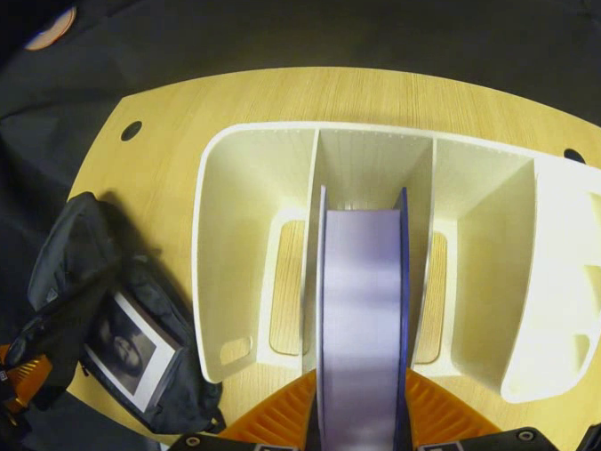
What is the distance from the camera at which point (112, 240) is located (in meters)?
0.35

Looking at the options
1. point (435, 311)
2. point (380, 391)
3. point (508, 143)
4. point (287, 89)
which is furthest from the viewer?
point (287, 89)

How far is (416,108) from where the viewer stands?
1.271ft

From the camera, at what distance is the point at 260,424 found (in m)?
0.08

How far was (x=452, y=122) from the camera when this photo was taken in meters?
0.37

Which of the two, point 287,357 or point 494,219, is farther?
point 287,357

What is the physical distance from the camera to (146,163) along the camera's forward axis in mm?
459

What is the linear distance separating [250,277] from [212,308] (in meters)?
0.09

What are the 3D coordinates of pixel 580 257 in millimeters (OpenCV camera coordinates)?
(205, 19, 135)

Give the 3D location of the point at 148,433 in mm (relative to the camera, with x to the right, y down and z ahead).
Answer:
(-304, 392, 323)

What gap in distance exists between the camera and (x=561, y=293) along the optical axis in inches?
5.50

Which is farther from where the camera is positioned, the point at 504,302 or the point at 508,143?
the point at 508,143

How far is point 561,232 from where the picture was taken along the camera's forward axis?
0.466ft

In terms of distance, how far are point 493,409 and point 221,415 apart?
14.74 inches

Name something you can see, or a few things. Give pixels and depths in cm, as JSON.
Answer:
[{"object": "bookshelf", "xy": [563, 285], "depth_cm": 14.0}, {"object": "bag", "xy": [127, 330], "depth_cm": 32.1}]

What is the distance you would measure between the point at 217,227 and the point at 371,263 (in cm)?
16.4

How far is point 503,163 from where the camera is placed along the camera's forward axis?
166mm

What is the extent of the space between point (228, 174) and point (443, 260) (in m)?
0.25
